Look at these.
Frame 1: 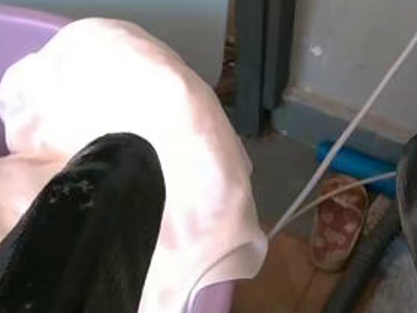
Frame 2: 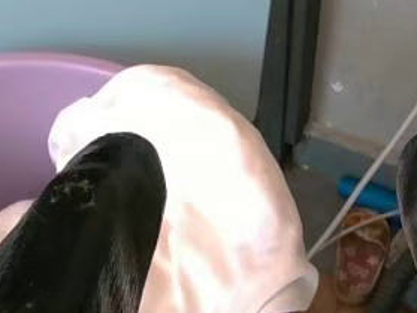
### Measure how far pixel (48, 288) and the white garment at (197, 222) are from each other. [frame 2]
My estimate is 27 cm.

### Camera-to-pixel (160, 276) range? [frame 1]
That's 28 cm.

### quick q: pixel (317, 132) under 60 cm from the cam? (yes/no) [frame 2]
no

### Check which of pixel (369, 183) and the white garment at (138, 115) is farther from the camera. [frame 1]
Pixel (369, 183) is further away.

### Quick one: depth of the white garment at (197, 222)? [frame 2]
The depth is 33 cm.

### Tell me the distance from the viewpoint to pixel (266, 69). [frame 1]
That's 97 cm.

